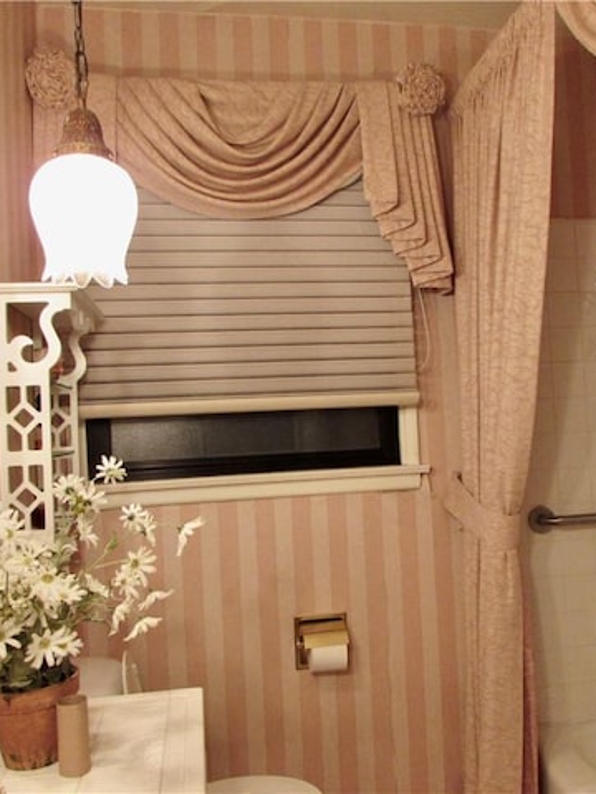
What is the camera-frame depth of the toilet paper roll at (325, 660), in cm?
180.1
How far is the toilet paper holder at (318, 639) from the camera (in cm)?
187.7
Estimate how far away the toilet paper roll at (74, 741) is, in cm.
99.3
